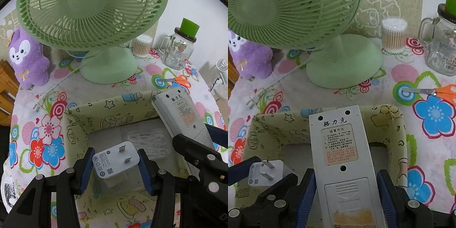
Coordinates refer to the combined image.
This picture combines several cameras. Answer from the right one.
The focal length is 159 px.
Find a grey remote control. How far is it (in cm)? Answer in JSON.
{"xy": [345, 178], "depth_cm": 11.1}
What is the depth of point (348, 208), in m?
0.103
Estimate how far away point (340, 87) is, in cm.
30.6
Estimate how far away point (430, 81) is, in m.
0.278
